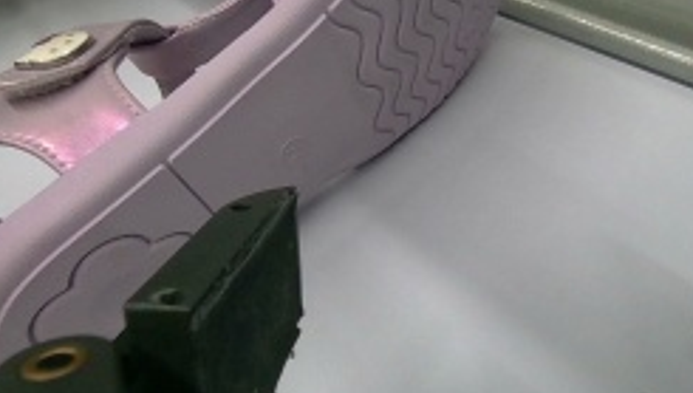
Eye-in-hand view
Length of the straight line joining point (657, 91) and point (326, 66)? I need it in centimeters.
10.8
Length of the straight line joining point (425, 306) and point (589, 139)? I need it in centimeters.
7.2
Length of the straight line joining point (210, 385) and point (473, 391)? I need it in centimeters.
8.4
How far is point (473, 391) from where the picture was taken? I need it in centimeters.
13.8
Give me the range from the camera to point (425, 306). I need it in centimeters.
15.6
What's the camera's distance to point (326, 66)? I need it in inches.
5.9
